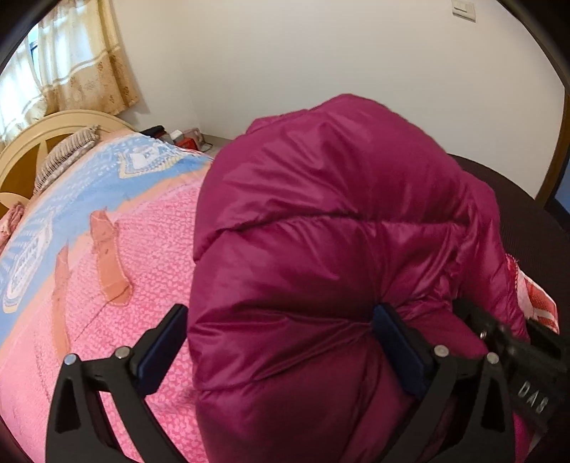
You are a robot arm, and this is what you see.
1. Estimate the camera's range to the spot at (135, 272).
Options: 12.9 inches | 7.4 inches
7.4 inches
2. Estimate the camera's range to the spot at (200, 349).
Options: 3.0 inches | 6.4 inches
3.0 inches
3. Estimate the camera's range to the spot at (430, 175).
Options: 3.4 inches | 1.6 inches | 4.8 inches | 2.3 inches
3.4 inches
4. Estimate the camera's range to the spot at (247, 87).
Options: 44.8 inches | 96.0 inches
44.8 inches
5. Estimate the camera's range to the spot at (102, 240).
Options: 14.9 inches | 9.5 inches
9.5 inches
